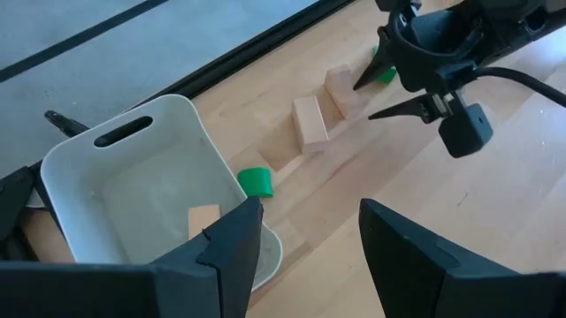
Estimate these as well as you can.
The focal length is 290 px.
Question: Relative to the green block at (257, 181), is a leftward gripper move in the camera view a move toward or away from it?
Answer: Toward.

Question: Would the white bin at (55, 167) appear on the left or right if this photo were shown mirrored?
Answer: Right.

